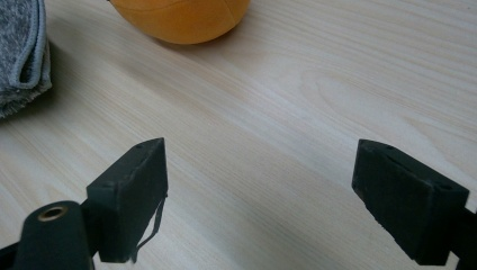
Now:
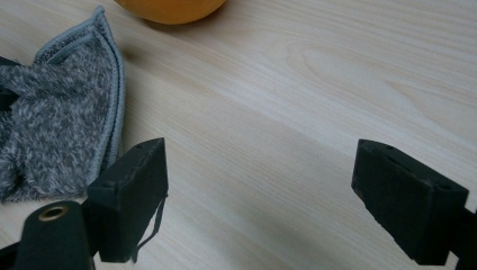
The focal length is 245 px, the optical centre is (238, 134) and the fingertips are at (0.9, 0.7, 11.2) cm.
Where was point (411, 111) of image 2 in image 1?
[431, 153]
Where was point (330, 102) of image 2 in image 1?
[344, 138]
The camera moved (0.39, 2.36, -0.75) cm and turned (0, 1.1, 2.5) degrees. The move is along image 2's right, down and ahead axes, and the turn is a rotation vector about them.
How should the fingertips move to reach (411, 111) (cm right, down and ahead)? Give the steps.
In image 1: (431, 153)
Lens distortion: small
With the camera's turn undone = (431, 153) rotated by (0, -1.1, -2.5) degrees = (424, 145)
Disparity in y = 145 - 111 = 34 px
Pixels from centre = 145 - 134 = 11 px
Depth = (focal length * move down - pixels from centre * move ahead) / disparity = (245 * 2.36 - 11 * (-0.75)) / 34 = (578.2 - (-8.25)) / 34 = 586.45 / 34 = 17.2 cm
Right of the camera ≈ 12.3 cm
Down from the camera ≈ -1.6 cm
Offset = (right, down, depth) - fingertips = (12.3, -1.6, 17.2) - (0.9, 0.7, 11.2) = (11.4, -2.3, 6.0) cm
Between the fingers? no
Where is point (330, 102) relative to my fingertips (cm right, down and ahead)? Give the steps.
In image 1: (344, 138)
Lens distortion: small
With the camera's turn undone = (344, 138) rotated by (0, -1.1, -2.5) degrees = (339, 133)
Disparity in y = 133 - 102 = 31 px
Pixels from centre = 133 - 134 = -1 px
Depth = (focal length * move down - pixels from centre * move ahead) / disparity = (245 * 2.36 - (-1) * (-0.75)) / 31 = (578.2 - 0.75) / 31 = 577.45 / 31 = 18.6 cm
Right of the camera = (x - centre x) * depth / focal length = (330 - 238) * 18.6 / 245 = 7.0 cm
Down from the camera = (y - centre y) * depth / focal length = (102 - 134) * 18.6 / 245 = -2.4 cm
Offset = (right, down, depth) - fingertips = (7.0, -2.4, 18.6) - (0.9, 0.7, 11.2) = (6.1, -3.1, 7.4) cm
Between the fingers? no
